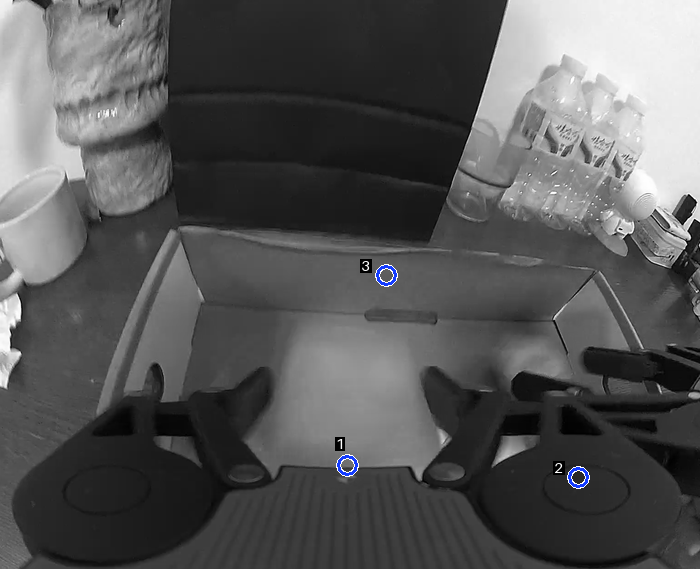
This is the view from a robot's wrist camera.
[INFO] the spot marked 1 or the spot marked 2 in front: The spot marked 2.
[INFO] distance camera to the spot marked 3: 229 mm.
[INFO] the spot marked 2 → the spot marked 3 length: 187 mm.
